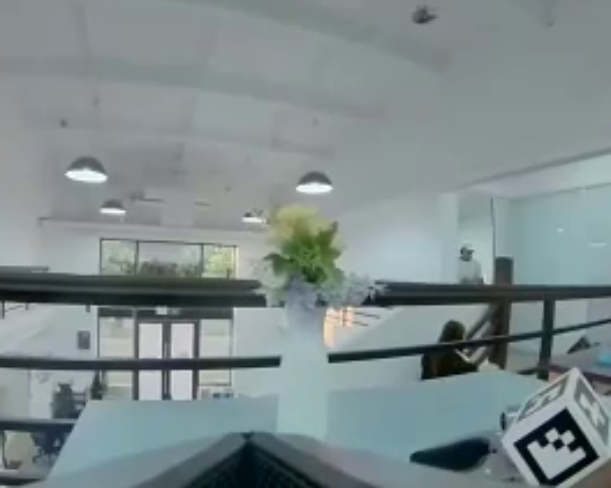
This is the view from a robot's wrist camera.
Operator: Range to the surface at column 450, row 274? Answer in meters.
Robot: Somewhere near 4.573 meters.
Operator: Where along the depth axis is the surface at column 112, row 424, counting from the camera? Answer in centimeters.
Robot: 52.9 centimeters or so.
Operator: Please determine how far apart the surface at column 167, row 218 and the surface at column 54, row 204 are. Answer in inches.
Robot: roughly 82.4 inches
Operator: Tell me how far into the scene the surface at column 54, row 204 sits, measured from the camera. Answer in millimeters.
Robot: About 5182 millimeters from the camera.
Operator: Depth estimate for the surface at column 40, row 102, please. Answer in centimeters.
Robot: It's roughly 380.8 centimeters from the lens.
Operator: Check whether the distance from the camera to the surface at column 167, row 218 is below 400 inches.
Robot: Yes
